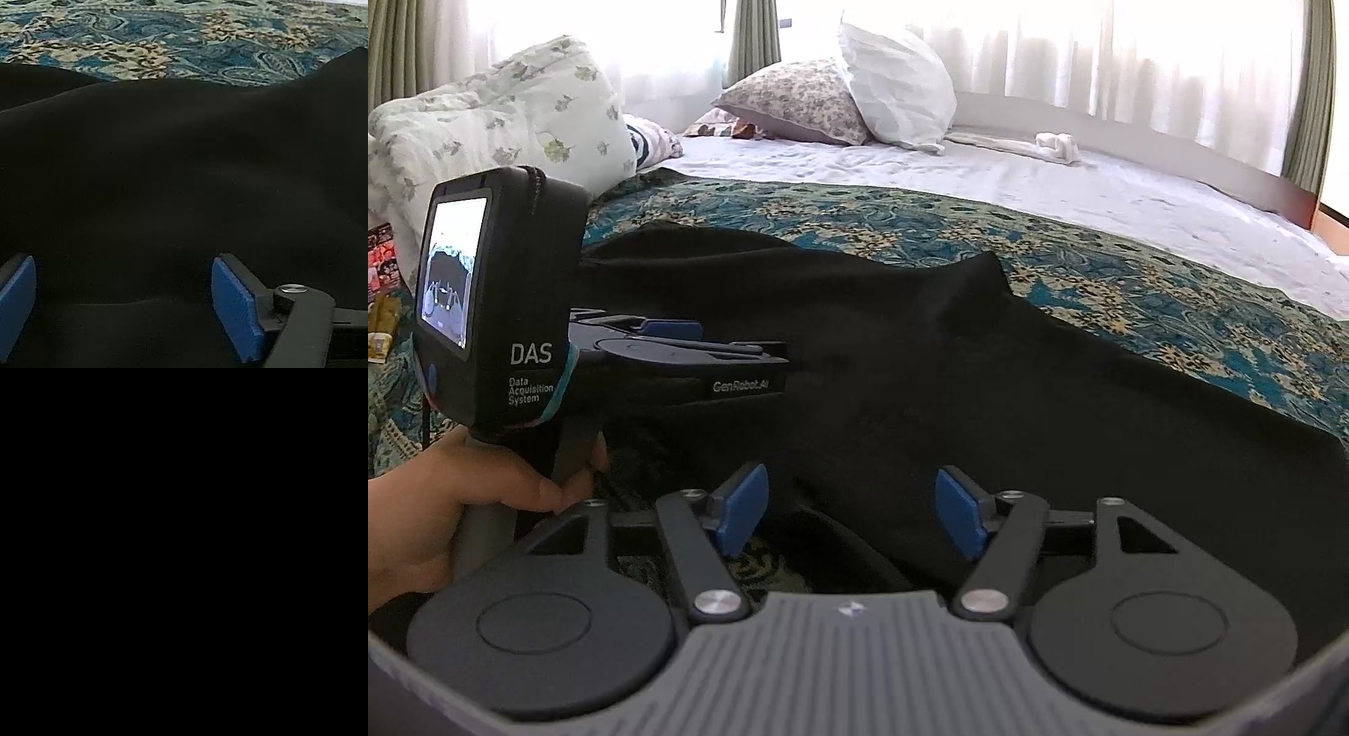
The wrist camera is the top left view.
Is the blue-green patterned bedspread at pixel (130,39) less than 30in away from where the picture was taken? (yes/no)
Yes.

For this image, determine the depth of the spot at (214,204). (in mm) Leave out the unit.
176

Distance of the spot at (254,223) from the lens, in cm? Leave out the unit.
17.0

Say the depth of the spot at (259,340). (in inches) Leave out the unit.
3.8

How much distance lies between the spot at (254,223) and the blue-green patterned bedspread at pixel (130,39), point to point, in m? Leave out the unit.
0.243

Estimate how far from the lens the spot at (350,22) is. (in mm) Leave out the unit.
482

